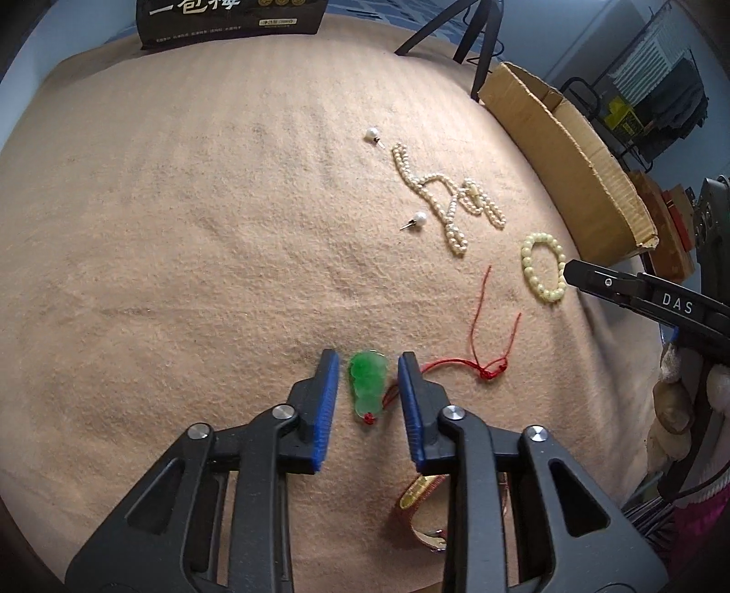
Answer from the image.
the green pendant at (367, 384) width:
1.6cm
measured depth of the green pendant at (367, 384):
12.2cm
